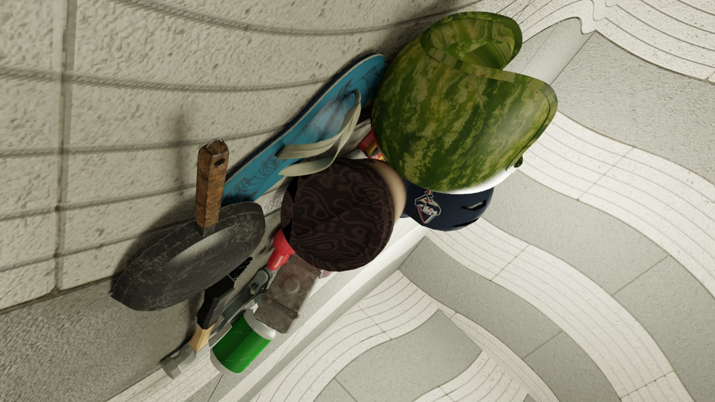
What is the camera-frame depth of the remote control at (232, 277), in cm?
88.3
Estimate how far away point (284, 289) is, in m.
1.09
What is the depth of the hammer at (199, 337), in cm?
85.5
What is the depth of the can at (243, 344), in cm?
113.3
